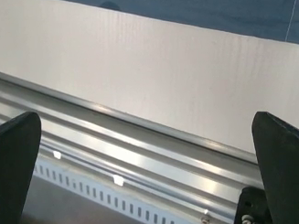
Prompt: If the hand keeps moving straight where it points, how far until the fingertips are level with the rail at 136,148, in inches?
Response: 4.4

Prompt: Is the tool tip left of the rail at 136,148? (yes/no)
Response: no

